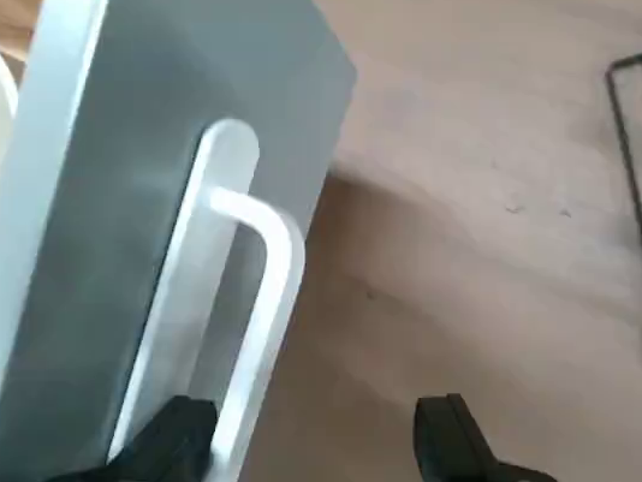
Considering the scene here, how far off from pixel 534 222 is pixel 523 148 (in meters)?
0.057

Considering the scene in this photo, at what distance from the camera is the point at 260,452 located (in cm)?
41.0

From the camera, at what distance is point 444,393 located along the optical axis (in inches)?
14.03

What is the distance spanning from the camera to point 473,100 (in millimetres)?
359

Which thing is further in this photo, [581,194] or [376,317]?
[376,317]

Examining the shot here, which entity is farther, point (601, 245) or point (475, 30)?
point (475, 30)

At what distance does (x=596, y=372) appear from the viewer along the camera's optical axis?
1.047 feet

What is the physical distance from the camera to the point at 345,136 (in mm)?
395

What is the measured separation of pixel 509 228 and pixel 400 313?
107 millimetres

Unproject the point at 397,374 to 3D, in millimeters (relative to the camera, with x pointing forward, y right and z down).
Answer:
(371, 62, 108)

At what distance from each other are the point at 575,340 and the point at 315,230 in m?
0.220

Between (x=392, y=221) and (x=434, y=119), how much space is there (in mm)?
88

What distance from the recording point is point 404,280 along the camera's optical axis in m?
0.372

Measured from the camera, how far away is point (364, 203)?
38.7 cm

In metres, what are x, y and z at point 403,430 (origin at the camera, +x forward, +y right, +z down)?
(0.367, 0.067, 0.154)

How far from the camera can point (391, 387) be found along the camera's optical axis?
37.2cm

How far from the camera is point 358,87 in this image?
1.289 feet

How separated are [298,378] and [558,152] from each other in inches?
10.88

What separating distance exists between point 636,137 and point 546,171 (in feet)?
0.208

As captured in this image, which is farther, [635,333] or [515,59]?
[515,59]

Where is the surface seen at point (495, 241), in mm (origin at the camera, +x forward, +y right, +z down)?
(348, 134, 0)
